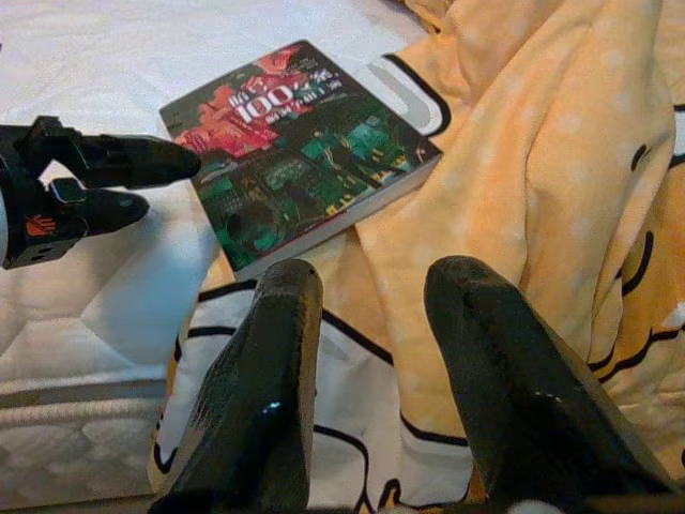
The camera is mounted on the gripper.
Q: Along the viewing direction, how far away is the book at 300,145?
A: approx. 29.4cm
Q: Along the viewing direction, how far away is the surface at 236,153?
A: approx. 30.5cm
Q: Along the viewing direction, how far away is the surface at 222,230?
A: approx. 26.6cm
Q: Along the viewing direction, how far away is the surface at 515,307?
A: approx. 7.3cm
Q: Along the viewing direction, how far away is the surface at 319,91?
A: approx. 32.5cm
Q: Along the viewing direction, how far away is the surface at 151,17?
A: approx. 50.0cm
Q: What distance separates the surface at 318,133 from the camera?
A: approx. 29.6cm
